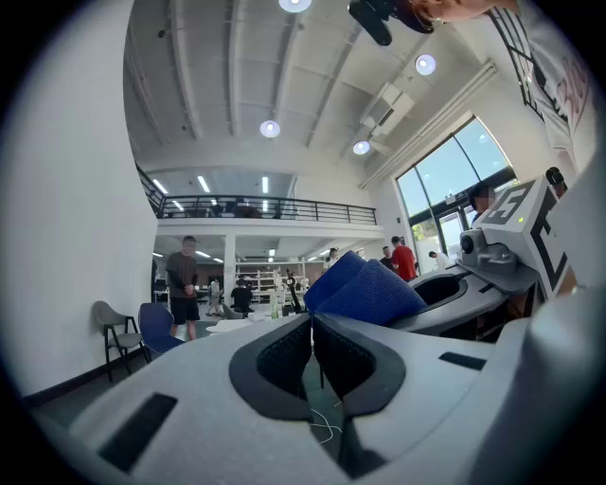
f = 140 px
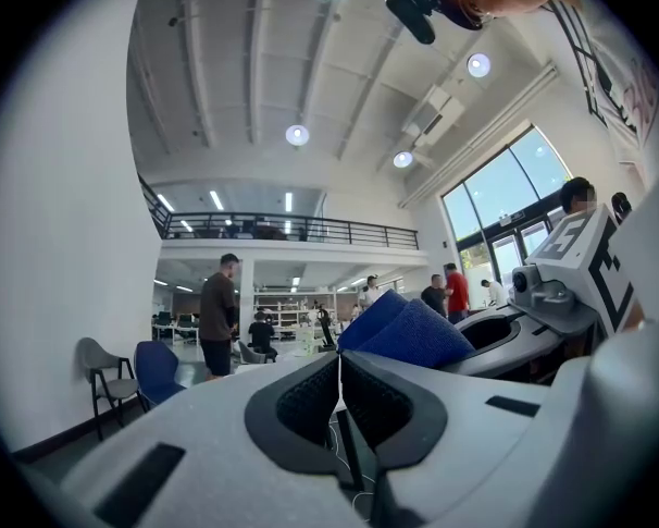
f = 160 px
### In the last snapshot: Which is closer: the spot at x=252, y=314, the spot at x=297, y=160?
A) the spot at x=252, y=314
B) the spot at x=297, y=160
A

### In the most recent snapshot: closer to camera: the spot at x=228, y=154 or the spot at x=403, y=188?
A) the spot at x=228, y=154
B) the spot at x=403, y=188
A

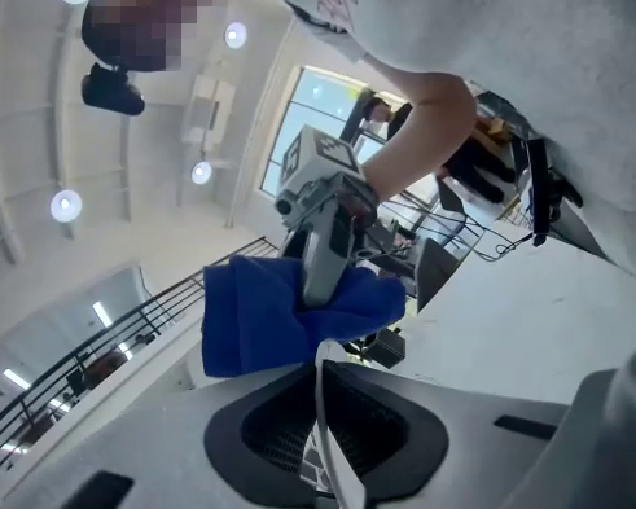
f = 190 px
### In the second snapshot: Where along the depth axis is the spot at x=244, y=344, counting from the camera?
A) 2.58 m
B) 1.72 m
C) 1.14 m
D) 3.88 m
B

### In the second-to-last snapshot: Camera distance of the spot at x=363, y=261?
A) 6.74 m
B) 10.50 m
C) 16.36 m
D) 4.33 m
D

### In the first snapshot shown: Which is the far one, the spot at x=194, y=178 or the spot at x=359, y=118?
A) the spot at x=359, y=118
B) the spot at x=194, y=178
B

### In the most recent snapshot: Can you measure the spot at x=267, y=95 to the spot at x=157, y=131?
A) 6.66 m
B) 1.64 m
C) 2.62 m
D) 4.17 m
C

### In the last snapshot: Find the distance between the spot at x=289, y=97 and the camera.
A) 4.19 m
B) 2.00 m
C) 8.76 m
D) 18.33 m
A

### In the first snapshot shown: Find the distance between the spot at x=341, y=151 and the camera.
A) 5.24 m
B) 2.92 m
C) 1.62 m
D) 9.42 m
A

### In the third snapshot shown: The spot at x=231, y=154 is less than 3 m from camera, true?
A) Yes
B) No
B

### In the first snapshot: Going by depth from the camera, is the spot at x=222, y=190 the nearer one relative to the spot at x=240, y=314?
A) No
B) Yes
A

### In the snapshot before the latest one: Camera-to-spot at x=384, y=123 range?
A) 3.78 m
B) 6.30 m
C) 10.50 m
A

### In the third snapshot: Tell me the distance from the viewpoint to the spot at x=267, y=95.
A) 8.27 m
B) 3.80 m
B

